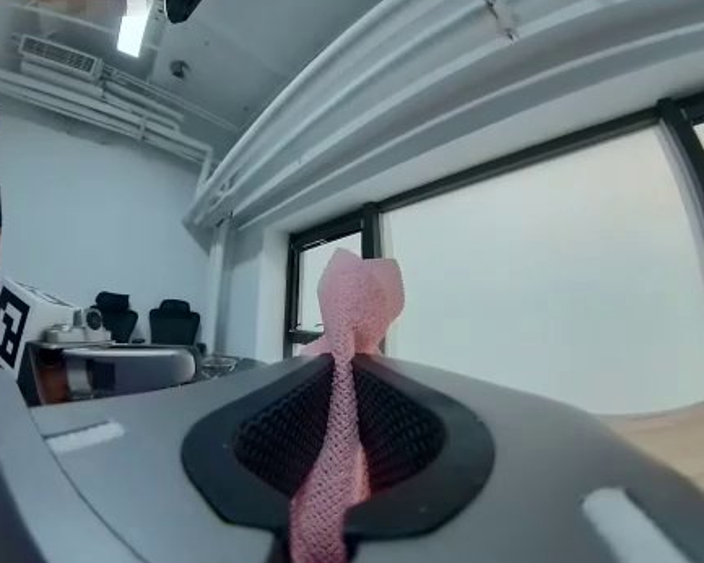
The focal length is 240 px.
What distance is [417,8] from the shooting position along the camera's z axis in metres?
0.47

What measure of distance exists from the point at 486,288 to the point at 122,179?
3.25 m

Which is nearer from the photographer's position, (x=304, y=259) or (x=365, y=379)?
(x=365, y=379)

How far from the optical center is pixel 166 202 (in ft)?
7.09

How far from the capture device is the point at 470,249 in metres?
1.18

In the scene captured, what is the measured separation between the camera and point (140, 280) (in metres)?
2.00

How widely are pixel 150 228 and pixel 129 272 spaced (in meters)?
0.50

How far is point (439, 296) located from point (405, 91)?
103.2cm

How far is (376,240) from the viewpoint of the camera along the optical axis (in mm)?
1520

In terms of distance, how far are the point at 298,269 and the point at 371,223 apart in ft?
2.86

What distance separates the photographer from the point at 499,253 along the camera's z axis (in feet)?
3.53

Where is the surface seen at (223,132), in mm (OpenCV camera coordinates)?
(-1511, -1686, 2296)

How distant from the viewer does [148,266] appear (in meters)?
2.06

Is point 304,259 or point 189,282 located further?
point 189,282

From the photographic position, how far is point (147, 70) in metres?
1.39

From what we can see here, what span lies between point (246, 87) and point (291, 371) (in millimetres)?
2828

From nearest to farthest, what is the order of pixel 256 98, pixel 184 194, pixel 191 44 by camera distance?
pixel 191 44 < pixel 256 98 < pixel 184 194

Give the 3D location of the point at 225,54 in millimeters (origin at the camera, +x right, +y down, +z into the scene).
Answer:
(-1152, -1989, 1453)

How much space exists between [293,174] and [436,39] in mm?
1238

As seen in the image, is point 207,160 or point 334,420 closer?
point 334,420

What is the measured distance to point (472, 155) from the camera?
0.99 m

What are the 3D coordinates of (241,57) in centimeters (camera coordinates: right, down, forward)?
(-100.8, -197.8, 151.7)

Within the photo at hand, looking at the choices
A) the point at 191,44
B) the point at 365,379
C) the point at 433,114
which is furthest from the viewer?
the point at 191,44
